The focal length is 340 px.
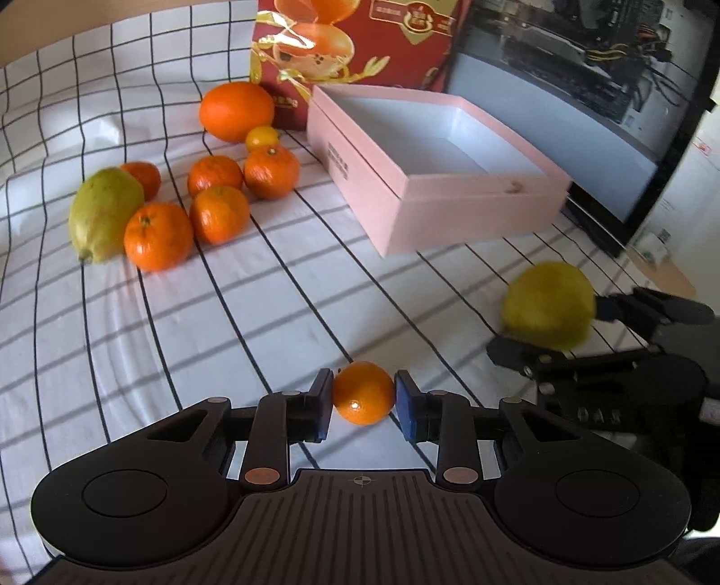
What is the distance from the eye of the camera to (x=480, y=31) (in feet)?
1.211

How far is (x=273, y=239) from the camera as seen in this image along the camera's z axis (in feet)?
0.766

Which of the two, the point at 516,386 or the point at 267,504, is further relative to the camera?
the point at 516,386

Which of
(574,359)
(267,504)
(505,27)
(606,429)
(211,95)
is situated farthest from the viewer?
(505,27)

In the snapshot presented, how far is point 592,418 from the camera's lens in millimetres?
116

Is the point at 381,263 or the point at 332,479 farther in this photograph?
the point at 381,263

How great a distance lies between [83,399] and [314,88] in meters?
0.326

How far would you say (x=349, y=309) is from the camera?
0.206 metres

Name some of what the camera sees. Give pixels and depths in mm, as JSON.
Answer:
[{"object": "green-yellow fruit", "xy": [105, 214], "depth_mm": 166}, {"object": "small orange fruit", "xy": [364, 393], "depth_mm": 130}]

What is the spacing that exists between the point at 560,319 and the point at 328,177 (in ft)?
0.739

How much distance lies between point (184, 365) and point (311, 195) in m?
0.174

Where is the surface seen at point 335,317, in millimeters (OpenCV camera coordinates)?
(-15, 12, 200)

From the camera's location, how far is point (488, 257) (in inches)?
10.31

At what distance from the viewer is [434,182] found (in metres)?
0.205

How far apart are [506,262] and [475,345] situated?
0.097m

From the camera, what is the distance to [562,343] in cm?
18.1

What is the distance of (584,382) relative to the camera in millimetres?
127

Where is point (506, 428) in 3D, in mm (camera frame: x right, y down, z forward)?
(40, 36, 81)
